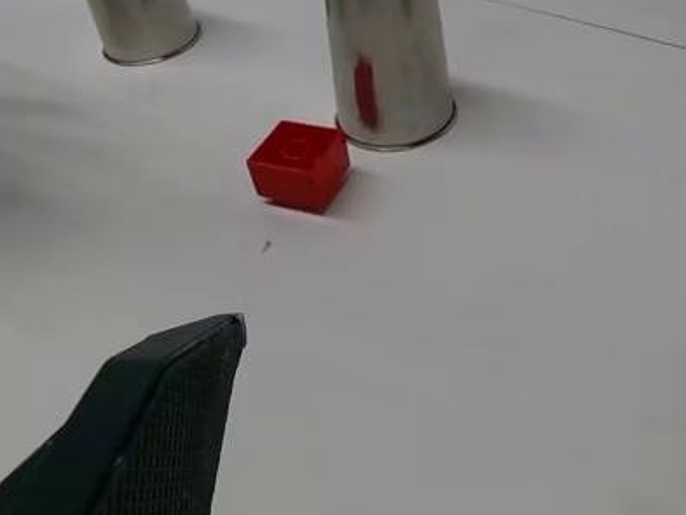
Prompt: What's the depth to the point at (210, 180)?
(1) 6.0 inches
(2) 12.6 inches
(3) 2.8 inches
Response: (2) 12.6 inches

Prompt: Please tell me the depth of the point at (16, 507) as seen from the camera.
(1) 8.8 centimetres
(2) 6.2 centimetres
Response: (2) 6.2 centimetres

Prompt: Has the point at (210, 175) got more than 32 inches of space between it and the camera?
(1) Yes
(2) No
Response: (2) No

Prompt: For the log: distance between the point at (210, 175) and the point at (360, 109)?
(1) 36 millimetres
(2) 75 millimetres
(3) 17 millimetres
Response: (2) 75 millimetres

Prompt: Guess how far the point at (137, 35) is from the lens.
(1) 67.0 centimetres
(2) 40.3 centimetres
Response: (2) 40.3 centimetres

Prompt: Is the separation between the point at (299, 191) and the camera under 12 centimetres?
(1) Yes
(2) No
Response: (2) No

